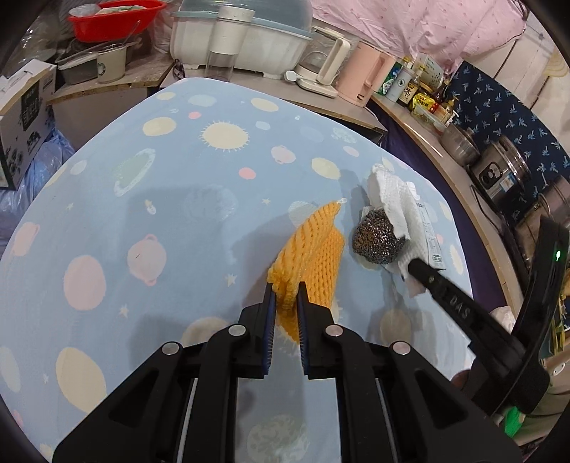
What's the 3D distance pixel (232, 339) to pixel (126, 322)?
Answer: 113 millimetres.
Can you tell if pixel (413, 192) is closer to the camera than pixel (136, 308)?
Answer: No.
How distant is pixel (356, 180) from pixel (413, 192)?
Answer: 88 millimetres.
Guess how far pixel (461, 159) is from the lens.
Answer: 638 millimetres.
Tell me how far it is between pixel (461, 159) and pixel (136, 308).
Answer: 1030 millimetres.
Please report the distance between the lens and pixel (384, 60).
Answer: 497 millimetres.
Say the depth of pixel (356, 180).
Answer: 310 millimetres.
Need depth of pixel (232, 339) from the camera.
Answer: 70 millimetres.
